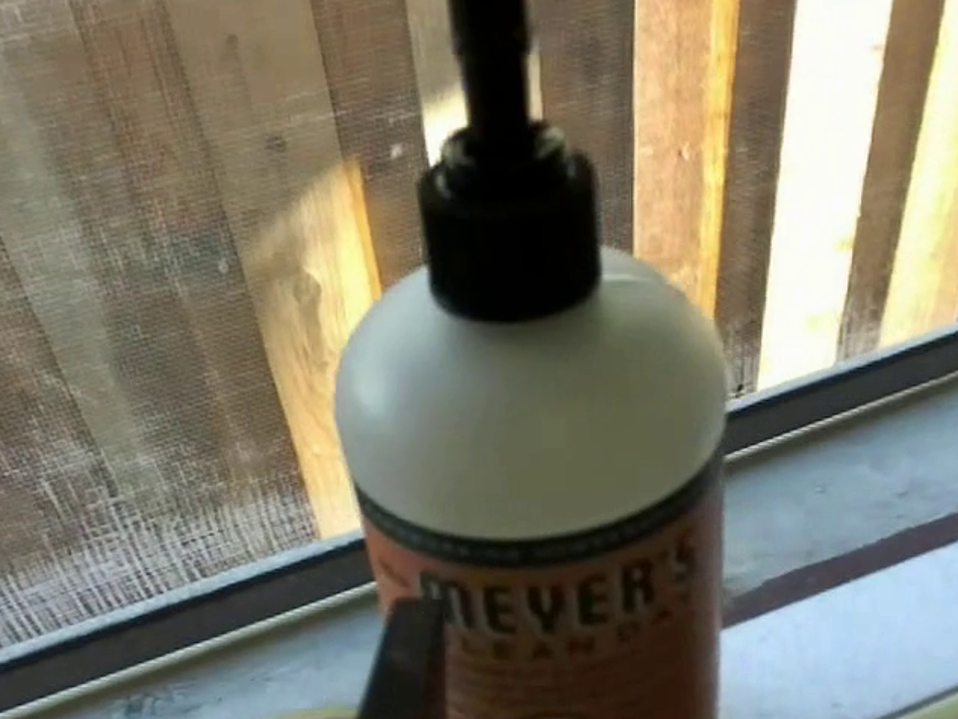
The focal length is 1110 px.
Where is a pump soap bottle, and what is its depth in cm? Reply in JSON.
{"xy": [534, 368], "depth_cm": 16.9}
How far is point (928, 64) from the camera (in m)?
0.359
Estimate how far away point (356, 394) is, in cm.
17.9
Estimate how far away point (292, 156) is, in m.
0.284
